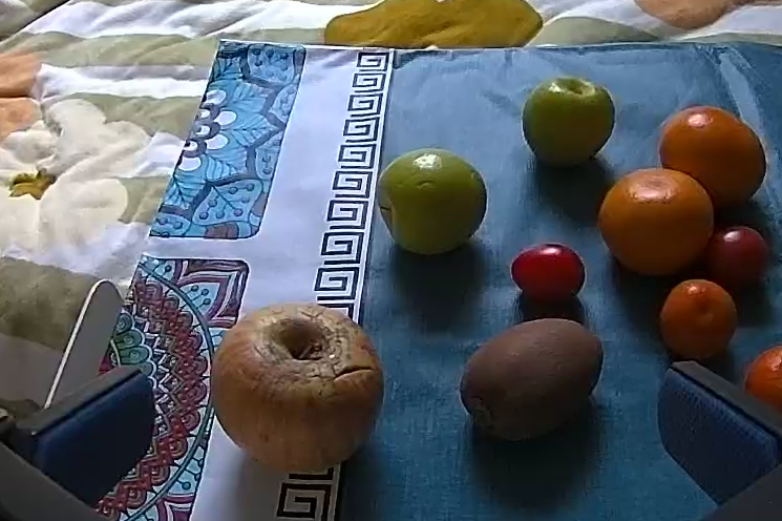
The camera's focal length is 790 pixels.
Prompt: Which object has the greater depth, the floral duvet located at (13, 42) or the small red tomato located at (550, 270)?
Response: the floral duvet

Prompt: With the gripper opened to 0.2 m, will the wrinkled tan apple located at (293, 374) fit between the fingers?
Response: yes

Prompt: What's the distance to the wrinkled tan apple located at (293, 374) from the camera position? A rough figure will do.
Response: 0.29 m

